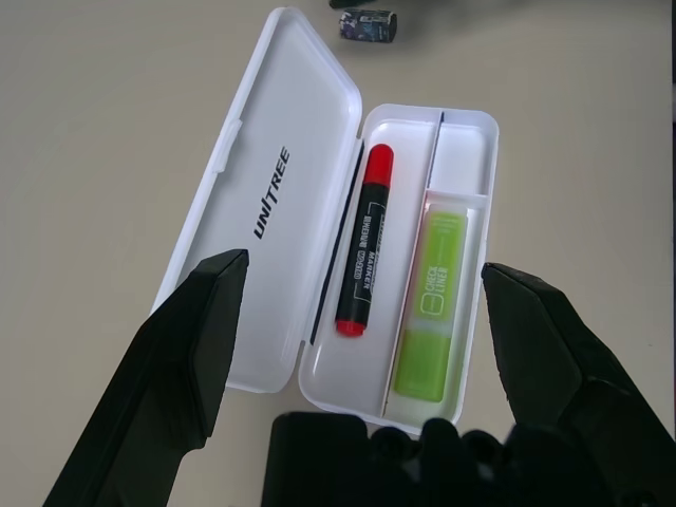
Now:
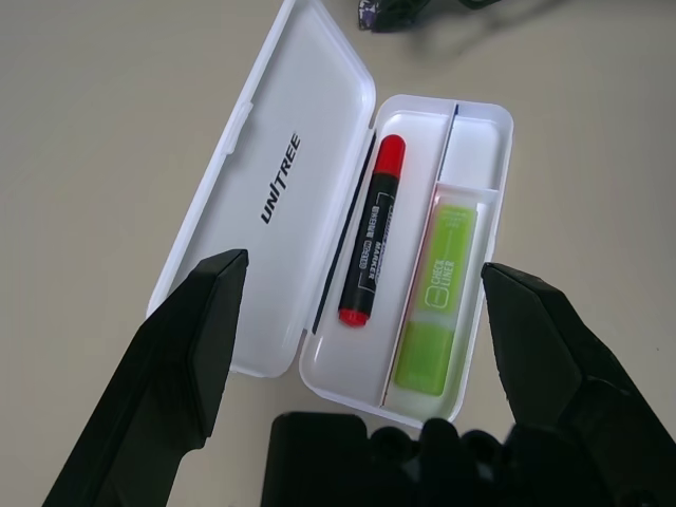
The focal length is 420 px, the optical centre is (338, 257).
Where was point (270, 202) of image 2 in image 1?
[263, 217]
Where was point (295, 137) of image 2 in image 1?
[284, 151]
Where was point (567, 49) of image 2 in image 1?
[547, 54]
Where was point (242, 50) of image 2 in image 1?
[227, 64]
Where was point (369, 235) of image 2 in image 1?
[362, 245]
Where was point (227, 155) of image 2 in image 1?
[218, 174]
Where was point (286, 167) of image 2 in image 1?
[277, 181]
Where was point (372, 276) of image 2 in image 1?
[367, 286]
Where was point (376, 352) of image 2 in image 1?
[374, 361]
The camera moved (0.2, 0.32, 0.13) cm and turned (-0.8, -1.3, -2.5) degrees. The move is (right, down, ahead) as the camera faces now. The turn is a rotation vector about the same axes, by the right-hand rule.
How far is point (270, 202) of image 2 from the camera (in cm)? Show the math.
Same point in image 1: (263, 217)
Lens distortion: small
With the camera's turn undone = (263, 217) rotated by (0.8, 1.3, 2.5) degrees = (275, 208)
Shift in y = 208 - 202 = 6 px, too small to triangulate
Depth ≈ 22.0 cm
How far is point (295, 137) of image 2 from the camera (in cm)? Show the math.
Same point in image 1: (284, 151)
Lens distortion: small
With the camera's turn undone = (284, 151) rotated by (0.8, 1.3, 2.5) degrees = (298, 143)
Shift in y = 143 - 137 = 6 px, too small to triangulate
Depth ≈ 23.1 cm
